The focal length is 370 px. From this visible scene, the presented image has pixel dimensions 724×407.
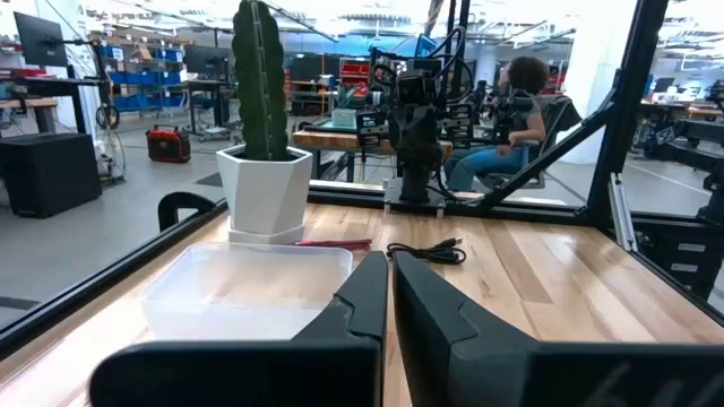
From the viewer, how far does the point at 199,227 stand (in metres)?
0.63

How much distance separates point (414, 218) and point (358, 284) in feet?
2.16

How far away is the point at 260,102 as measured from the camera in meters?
0.54

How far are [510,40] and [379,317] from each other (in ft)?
17.17

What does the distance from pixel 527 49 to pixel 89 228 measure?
194.85 inches

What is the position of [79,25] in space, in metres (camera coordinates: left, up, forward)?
(3.067, 1.946, 3.898)

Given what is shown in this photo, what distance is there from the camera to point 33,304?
1.76 meters

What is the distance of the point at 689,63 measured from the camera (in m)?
4.54

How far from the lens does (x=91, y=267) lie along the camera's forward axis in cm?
208.7

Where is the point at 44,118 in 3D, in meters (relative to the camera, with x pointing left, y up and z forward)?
(2.870, 0.789, 3.248)

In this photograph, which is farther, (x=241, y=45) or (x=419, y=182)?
(x=419, y=182)

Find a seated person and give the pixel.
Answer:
(532, 120)

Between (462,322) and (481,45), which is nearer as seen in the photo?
(462,322)

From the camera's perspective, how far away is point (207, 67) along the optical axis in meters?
5.04

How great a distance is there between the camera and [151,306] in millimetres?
414

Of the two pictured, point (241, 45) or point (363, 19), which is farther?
point (363, 19)

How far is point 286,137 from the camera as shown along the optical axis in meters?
0.58

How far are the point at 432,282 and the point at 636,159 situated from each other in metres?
6.20
